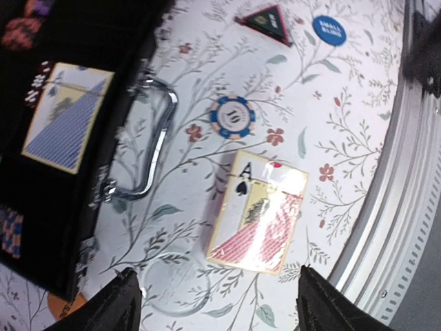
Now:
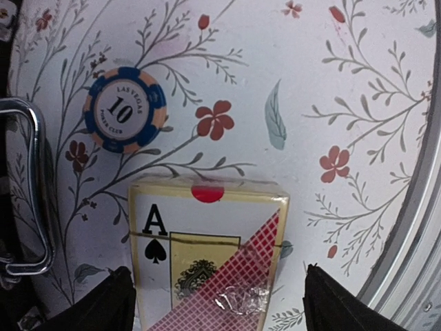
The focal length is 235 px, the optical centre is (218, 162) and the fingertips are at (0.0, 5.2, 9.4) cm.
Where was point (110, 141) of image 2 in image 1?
[224, 130]
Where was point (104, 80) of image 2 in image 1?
[227, 98]
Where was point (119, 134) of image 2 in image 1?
[230, 127]
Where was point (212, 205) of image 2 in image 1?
[277, 169]
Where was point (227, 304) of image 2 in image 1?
[270, 232]
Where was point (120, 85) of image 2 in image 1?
[236, 104]
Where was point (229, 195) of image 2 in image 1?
[284, 166]
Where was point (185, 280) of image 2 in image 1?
[253, 210]
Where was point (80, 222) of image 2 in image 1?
[179, 173]
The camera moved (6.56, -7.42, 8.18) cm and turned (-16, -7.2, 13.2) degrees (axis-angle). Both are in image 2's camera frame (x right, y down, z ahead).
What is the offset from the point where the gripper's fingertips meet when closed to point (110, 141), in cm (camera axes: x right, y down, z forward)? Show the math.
In image 1: (224, 130)
Lens distortion: small
Without the rotation = (224, 130) rotated by (16, 7.2, -13.2) degrees = (239, 54)
Parallax in x = 239 - 110 = 129 px
Pixels from centre = 239 - 218 = 21 px
Depth = (focal length * move right - pixels from centre * move ahead) / parallax = (235 * 6.56 - 21 * 8.18) / 129 = (1541.6 - 171.78) / 129 = 1369.82 / 129 = 10.6 cm
Right of the camera: about -5.2 cm
Down from the camera: about -1.0 cm
From the fingertips = (right, down, depth) - fingertips = (-5.2, -1.0, 10.6) - (0.0, 5.2, 9.4) = (-5.2, -6.2, 1.2) cm
If I closed now, would that point be between the fingertips? no
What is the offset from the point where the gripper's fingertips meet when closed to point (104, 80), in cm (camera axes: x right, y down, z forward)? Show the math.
In image 1: (227, 98)
Lens distortion: too large to triangulate
Depth by eye: about 9.6 cm
Right of the camera: about -5.3 cm
Down from the camera: about -3.8 cm
From the fingertips = (right, down, depth) - fingertips = (-5.3, -3.8, 9.6) - (0.0, 5.2, 9.4) = (-5.3, -9.0, 0.2) cm
If I closed now, would that point be between the fingertips? no
